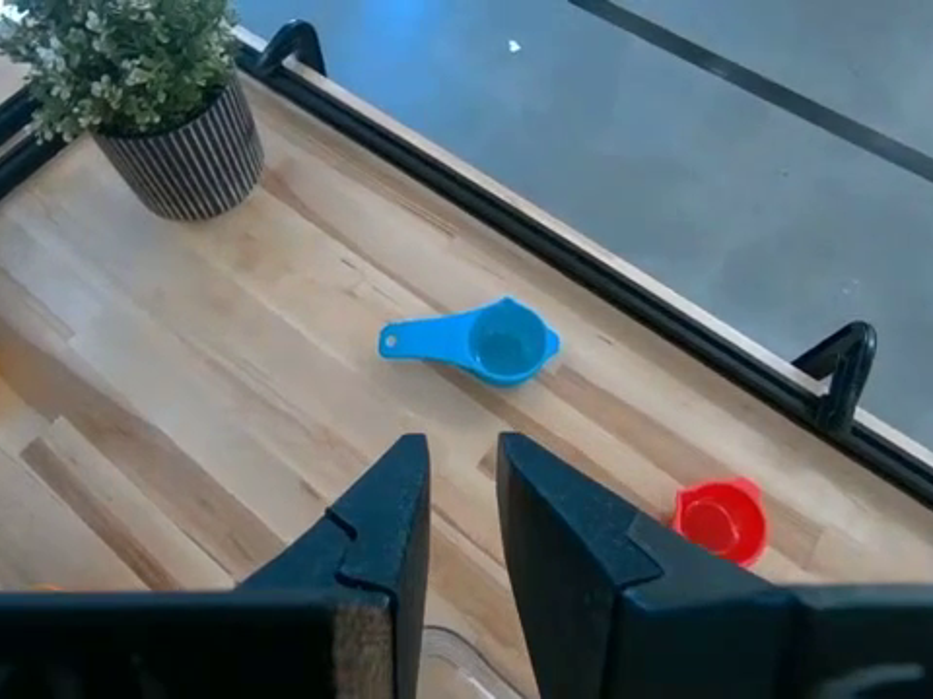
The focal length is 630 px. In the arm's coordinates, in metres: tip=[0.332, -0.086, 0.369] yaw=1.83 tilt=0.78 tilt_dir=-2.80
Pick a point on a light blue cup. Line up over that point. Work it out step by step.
Light blue cup: at (494, 340)
Going straight down, the gripper lands at: (465, 591)
Gap right in the picture ≈ 0.029 m
Gap up in the picture ≈ 0.188 m
Picture right, in the arm's axes = (cos(yaw), sin(yaw)) = (cos(1.83), sin(1.83)) = (-0.256, 0.967)
Picture up, in the arm's axes = (-sin(yaw), cos(yaw)) = (-0.967, -0.256)
Move = gap right * picture right + gap up * picture up = 0.029 * (-0.256, 0.967) + 0.188 * (-0.967, -0.256) = (-0.189, -0.020) m
Goal = tip + move = (0.332, -0.086) + (-0.189, -0.020) = (0.143, -0.106) m
Length of the move = sqrt((-0.189)^2 + (-0.020)^2) = 0.190 m
Already lined up (within 0.02 m)? 0.190 >= 0.02, so no
